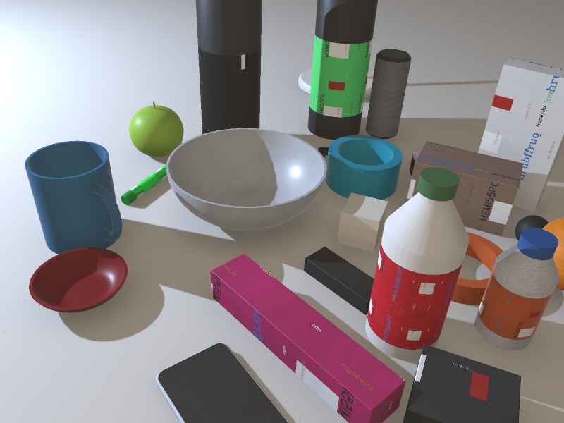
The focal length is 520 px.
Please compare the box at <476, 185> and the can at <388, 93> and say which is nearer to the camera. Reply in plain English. The closer one is the box.
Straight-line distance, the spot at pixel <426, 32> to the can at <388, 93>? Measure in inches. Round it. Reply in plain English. About 27 inches.
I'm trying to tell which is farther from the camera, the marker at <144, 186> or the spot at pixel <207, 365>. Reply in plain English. The marker at <144, 186> is the farther one.
